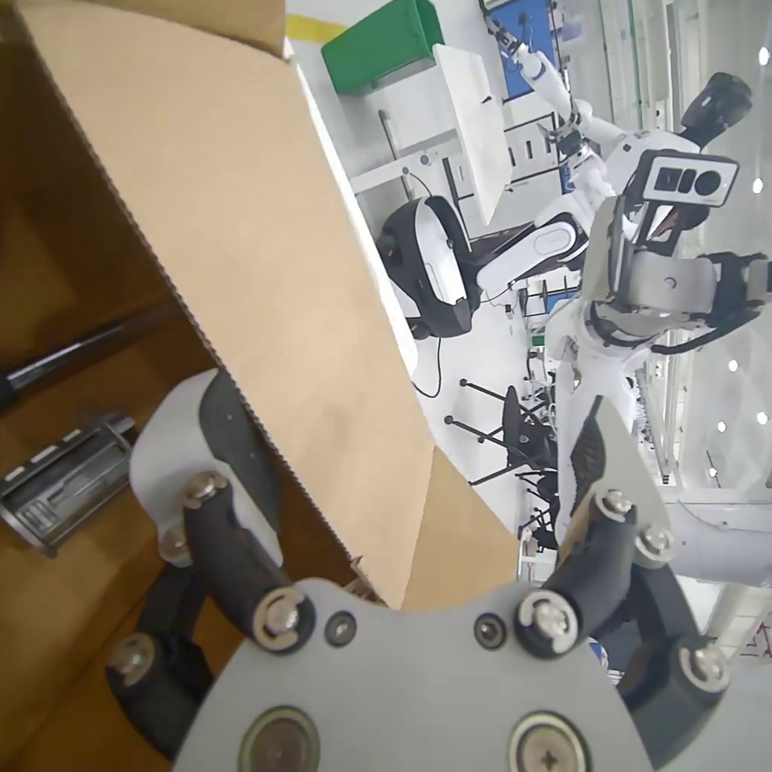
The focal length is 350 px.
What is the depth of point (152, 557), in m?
0.215
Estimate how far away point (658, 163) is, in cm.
25.6
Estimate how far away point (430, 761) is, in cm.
4.4
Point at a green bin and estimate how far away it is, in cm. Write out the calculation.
Pixel: (390, 46)
Endpoints: (327, 66), (437, 19)
Size in the image = √((437 − 327)² + (66 − 19)²) = 120 px
Real size ≈ 51.6 cm
Depth = focal length × real size ÷ size in the image = 350 × 51.6 ÷ 120 = 150.5 cm
